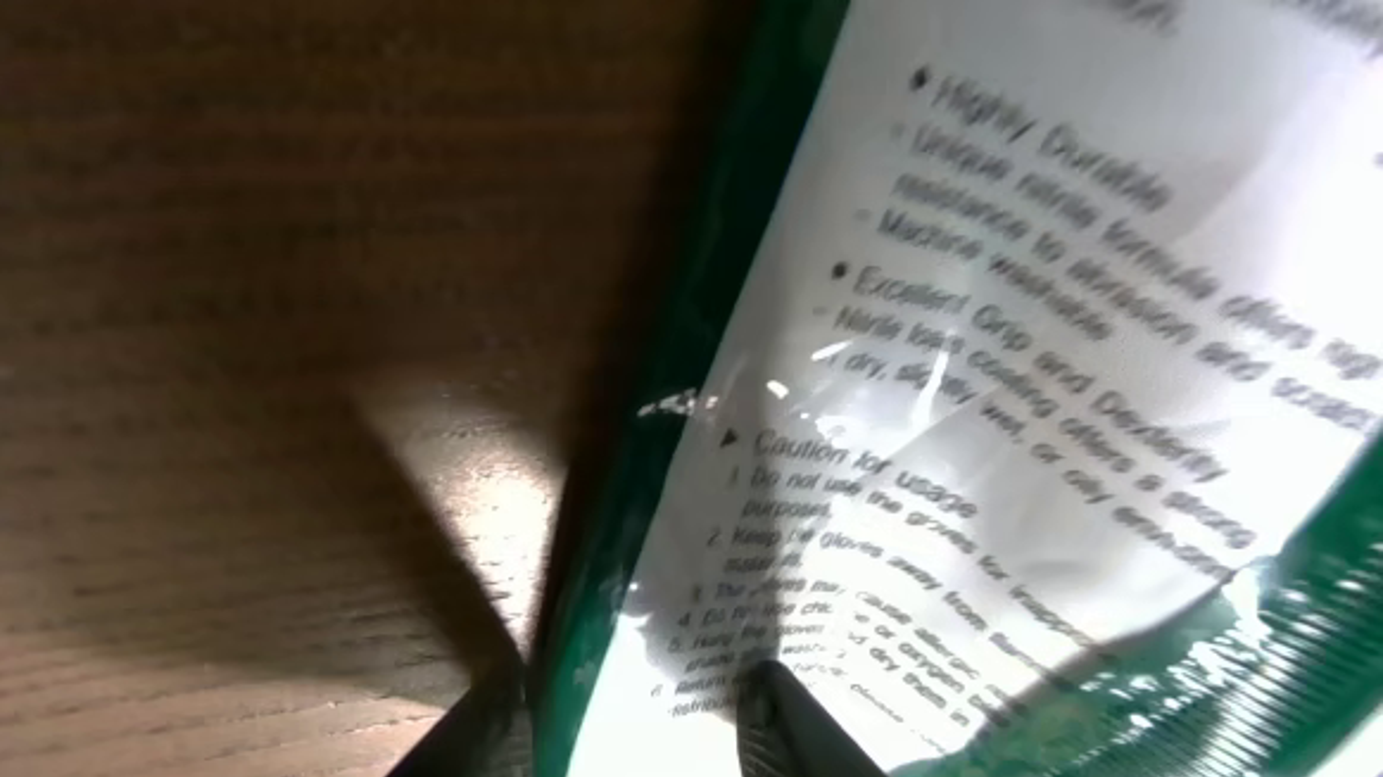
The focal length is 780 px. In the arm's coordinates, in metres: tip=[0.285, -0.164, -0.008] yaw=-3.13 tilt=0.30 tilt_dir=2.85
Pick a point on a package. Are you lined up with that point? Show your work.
Package: at (994, 490)
Going straight down, the gripper lands at: (620, 701)
Gap right in the picture ≈ 0.037 m
Gap up in the picture ≈ 0.032 m
Picture right, in the arm's axes = (cos(yaw), sin(yaw)) = (cos(-3.13), sin(-3.13)) = (-1.000, -0.012)
Picture up, in the arm's axes = (-sin(yaw), cos(yaw)) = (0.012, -1.000)
Move = gap right × picture right + gap up × picture up = 0.037 × (-1.000, -0.012) + 0.032 × (0.012, -1.000) = (-0.037, -0.032) m
Goal = tip + move = (0.285, -0.164) + (-0.037, -0.032) = (0.248, -0.196) m
Length of the move = √((-0.037)² + (-0.032)²) = 0.049 m
Lined up (within 0.02 m)? 0.049 ≥ 0.02, so no
